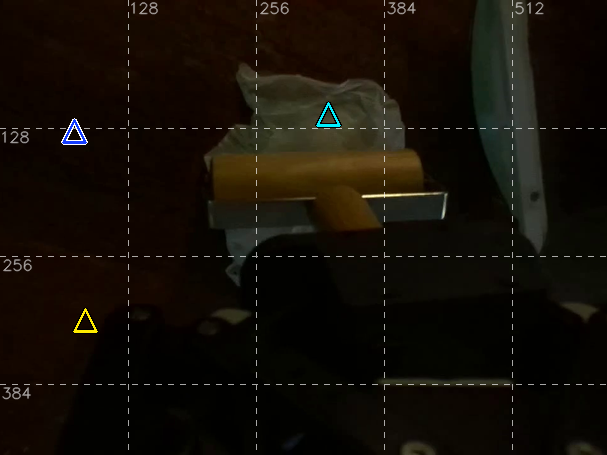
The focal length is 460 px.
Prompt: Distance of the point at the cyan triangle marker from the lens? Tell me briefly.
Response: Estimated at 0.271 meters.

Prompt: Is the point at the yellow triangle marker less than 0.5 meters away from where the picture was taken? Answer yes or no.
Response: Yes

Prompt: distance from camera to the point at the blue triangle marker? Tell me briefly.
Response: Roughly 0.256 meters from the viewpoint.

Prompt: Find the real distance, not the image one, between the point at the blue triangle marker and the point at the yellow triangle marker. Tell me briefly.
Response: ~0.112 meters

